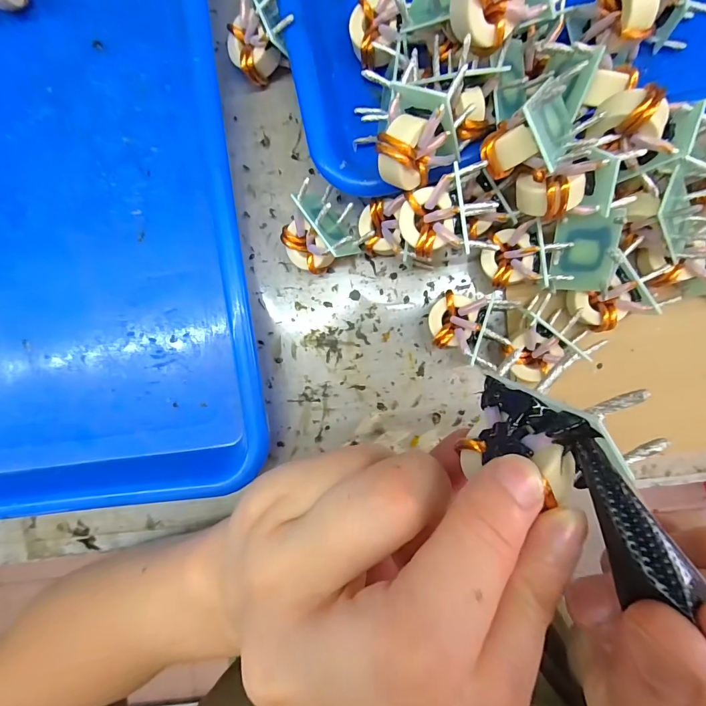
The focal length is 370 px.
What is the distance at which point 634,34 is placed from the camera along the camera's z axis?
0.166 metres

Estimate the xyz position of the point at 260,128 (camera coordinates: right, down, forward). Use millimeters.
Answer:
(-53, -128, 213)

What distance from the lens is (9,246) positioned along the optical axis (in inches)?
8.54

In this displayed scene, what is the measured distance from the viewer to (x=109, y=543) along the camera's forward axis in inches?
9.06

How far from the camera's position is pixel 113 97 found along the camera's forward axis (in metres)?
0.211

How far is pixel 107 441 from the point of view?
0.223 metres

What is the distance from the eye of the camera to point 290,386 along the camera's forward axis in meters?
0.220

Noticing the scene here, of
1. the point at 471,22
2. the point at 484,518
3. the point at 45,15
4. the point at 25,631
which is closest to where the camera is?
the point at 484,518

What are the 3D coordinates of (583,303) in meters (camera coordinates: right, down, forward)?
(0.120, -0.026, 0.195)

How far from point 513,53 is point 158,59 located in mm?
188

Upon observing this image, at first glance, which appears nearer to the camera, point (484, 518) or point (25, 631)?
point (484, 518)

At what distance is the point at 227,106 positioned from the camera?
0.211 m

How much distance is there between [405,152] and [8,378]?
10.03 inches

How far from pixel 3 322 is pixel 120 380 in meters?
0.078

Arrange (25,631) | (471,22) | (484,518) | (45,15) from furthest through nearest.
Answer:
(45,15)
(25,631)
(471,22)
(484,518)

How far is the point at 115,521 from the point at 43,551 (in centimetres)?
5.0

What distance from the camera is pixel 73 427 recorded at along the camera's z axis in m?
0.222

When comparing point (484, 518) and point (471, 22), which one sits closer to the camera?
point (484, 518)

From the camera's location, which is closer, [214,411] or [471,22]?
[471,22]

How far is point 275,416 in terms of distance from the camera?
0.727 feet

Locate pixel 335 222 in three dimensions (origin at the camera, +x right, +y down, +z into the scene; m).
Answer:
(-0.010, -0.070, 0.201)

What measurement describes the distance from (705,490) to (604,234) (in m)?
1.135
